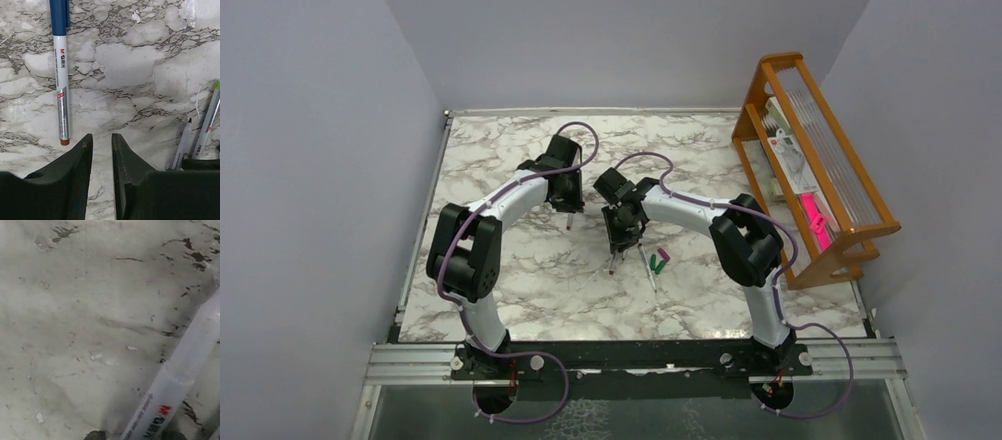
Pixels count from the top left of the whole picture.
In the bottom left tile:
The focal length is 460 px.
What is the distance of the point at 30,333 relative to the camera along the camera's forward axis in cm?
13.9

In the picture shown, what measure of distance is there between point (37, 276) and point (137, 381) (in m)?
0.04

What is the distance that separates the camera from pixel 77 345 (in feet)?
0.45

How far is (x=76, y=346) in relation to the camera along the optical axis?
13.7 cm

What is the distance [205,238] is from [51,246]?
4.0 cm

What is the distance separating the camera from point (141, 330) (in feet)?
0.42

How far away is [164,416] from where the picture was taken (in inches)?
5.17

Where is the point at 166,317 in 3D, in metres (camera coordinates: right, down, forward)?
(0.016, -0.003, 0.123)

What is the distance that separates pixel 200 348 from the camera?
0.12m

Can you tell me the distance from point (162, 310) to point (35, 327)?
3.9cm

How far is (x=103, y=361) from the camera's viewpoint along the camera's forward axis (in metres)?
0.14

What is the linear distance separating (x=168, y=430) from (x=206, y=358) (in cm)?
2.9

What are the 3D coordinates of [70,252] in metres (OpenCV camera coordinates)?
(-0.010, -0.020, 0.122)

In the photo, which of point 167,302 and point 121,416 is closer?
point 167,302

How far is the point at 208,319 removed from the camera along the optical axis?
0.367 ft
